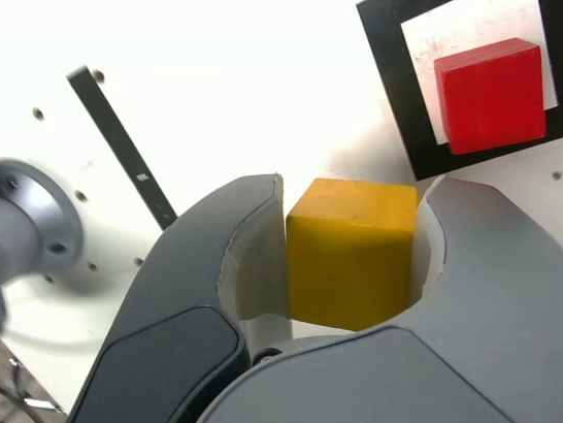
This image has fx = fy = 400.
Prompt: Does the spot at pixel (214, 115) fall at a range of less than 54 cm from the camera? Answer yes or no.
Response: Yes

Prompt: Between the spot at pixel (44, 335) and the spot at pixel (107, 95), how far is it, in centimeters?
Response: 28.9 cm

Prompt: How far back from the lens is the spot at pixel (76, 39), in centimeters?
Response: 25.8 cm

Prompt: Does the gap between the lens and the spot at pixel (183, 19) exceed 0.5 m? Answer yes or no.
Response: No

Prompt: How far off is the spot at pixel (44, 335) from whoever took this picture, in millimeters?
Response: 420 mm

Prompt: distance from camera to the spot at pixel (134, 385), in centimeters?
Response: 6.4 cm

